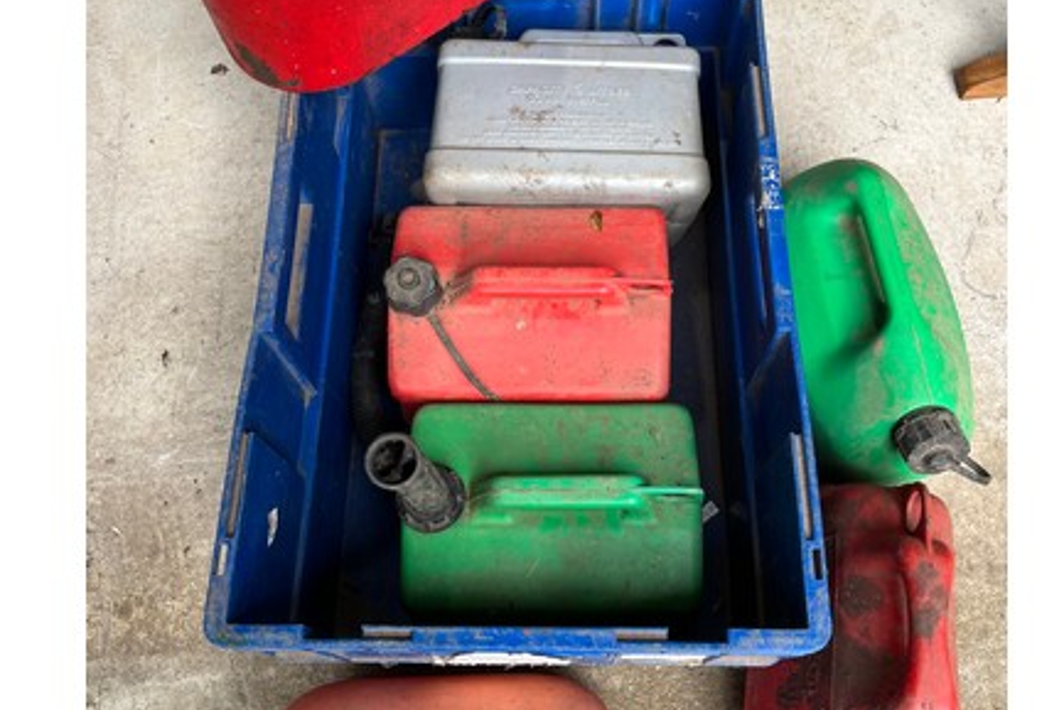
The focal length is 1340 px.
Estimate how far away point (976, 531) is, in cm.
114.0
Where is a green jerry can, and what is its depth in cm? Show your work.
Location: (546, 512)
Edges: (369, 477), (701, 522)
Size in the image = sqrt((701 - 369)^2 + (522 - 477)^2) = 335 px
True size ≈ 23.4 cm
Distance = focal length * true size / size in the image = 1340 * 23.4 / 335 = 93.6 cm
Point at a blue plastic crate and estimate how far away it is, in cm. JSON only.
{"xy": [721, 350], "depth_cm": 114.4}
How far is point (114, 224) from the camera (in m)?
1.232
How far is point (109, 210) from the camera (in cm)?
123.8
